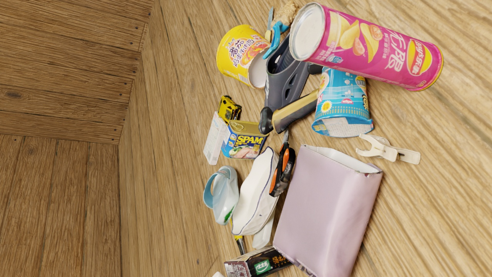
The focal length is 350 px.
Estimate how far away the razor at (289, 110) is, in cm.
73.6
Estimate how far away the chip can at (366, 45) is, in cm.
46.4
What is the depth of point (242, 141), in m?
0.856
